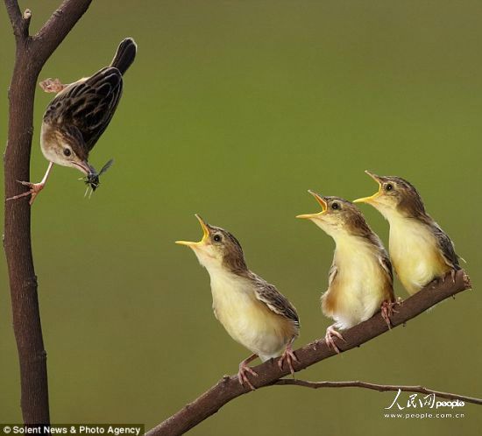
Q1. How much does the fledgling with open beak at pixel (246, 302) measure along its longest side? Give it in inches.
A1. 3.2 inches

